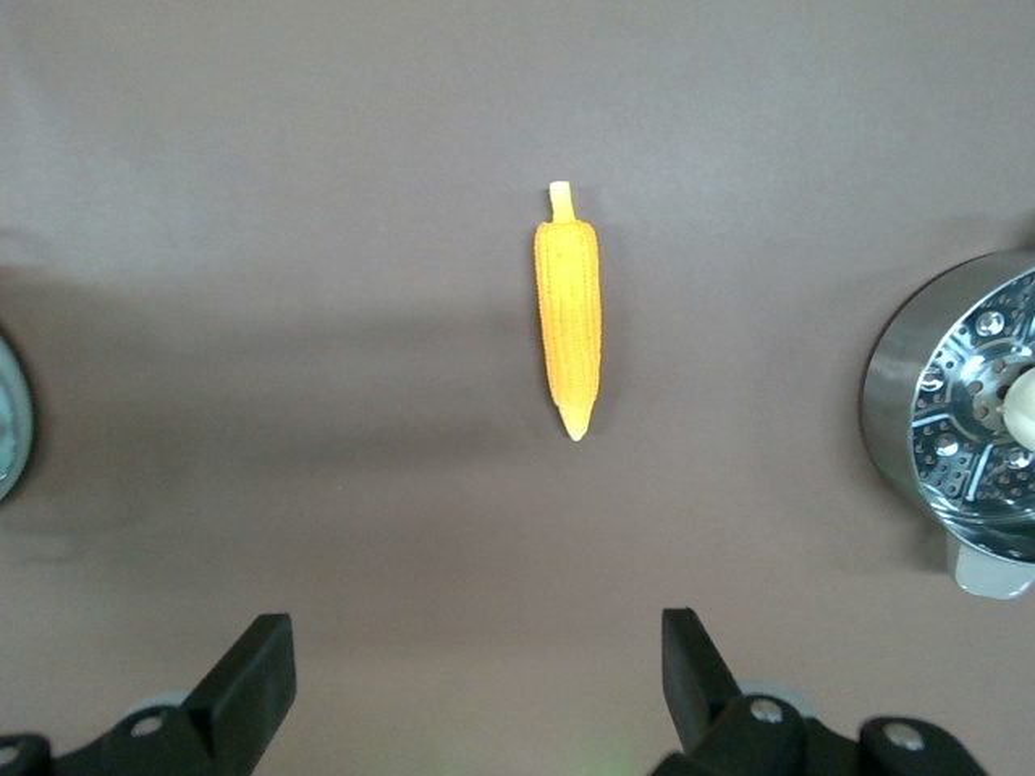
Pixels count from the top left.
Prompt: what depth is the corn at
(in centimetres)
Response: 48.5

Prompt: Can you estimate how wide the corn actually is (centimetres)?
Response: 4.8

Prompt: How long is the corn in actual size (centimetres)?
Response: 21.3

